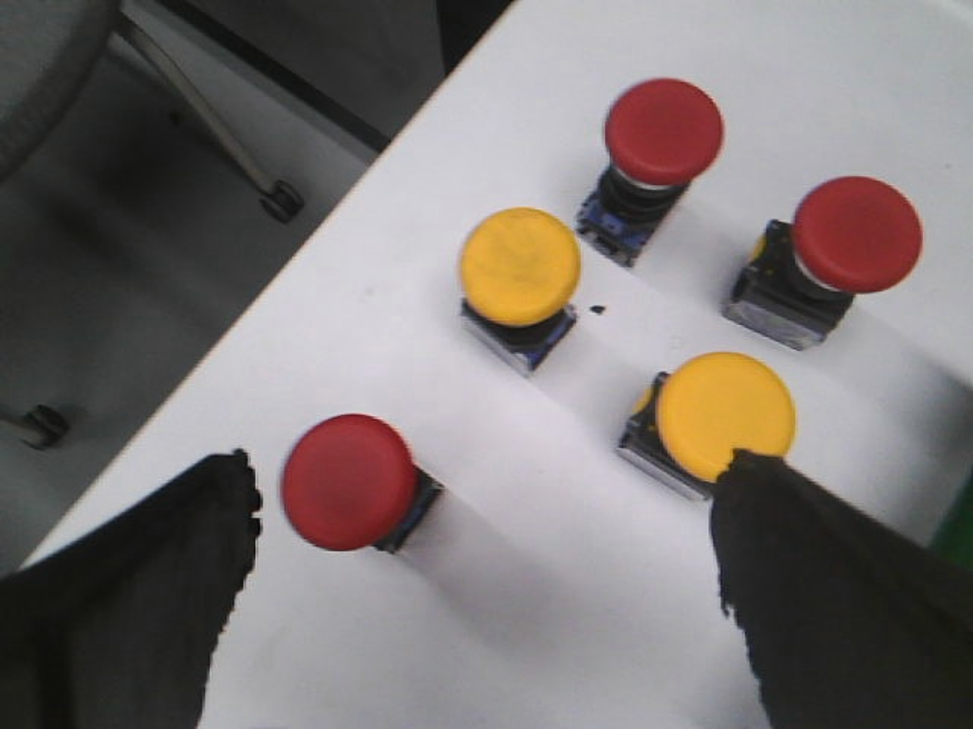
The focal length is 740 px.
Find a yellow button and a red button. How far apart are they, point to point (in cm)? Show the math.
Yellow button: pixel (522, 257), depth: about 25.8 cm
Red button: pixel (663, 128), depth: about 26.1 cm
Offset across the image: about 6.7 cm
Depth offset = 26.1 - 25.8 = 0.3 cm
Distance = sqrt(offset across the image^2 + depth offset^2) = sqrt(6.7^2 + 0.3^2) = 6.7 cm
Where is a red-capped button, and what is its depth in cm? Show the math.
Pixel: (350, 471)
Edge pixels: (298, 531), (397, 433)
Size in the image = sqrt((397 - 298)^2 + (531 - 433)^2) = 139 px
True size: about 4.1 cm
Distance from the camera = focal length * true size / size in the image = 740 * 4.1 / 139 = 21.8 cm
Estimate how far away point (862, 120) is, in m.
0.34
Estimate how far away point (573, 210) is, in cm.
33.0
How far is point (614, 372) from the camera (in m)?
0.30
